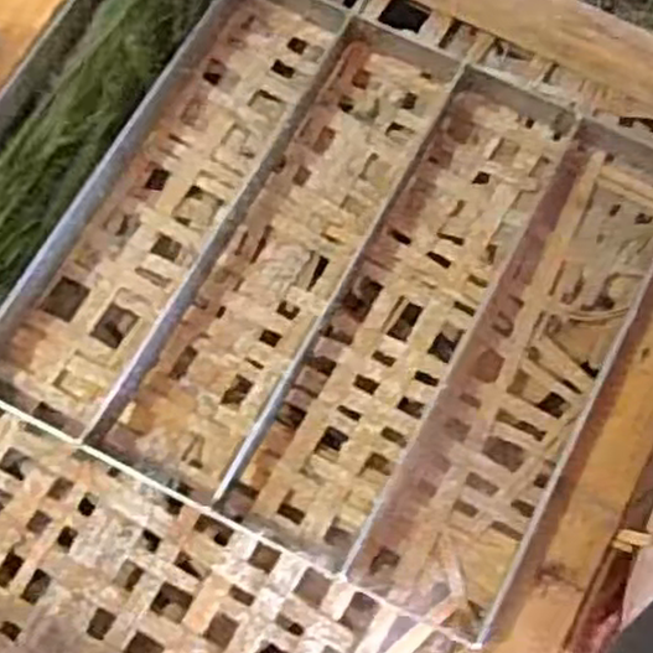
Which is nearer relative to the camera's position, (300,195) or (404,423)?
(404,423)

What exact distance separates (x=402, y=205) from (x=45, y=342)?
0.568 ft

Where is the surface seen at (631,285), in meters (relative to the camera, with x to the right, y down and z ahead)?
(0.145, -0.020, 0.403)

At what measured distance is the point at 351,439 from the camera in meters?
0.380

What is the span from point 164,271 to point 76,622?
0.516 ft

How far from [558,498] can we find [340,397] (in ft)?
0.345

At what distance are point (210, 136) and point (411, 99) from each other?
0.328 feet

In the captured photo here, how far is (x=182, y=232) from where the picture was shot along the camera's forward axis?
422 millimetres

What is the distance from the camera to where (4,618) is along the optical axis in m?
0.366

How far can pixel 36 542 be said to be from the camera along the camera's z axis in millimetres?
373

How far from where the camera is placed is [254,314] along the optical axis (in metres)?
0.401

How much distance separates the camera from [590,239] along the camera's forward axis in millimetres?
405

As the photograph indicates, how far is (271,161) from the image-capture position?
42.6 centimetres

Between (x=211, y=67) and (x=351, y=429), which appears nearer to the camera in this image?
(x=351, y=429)

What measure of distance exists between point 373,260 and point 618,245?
4.60 inches

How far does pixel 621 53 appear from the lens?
1.411 feet

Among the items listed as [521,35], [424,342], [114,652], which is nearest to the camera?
[114,652]

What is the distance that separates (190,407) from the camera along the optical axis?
1.279 feet

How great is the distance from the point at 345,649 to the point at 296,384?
115 millimetres

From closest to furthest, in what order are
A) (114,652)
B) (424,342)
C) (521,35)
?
(114,652)
(424,342)
(521,35)

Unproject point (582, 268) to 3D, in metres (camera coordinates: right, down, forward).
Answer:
(0.120, -0.027, 0.401)

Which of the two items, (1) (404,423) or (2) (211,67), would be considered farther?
(2) (211,67)

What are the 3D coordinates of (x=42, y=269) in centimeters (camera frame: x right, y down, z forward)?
(-12.2, -2.4, 39.7)
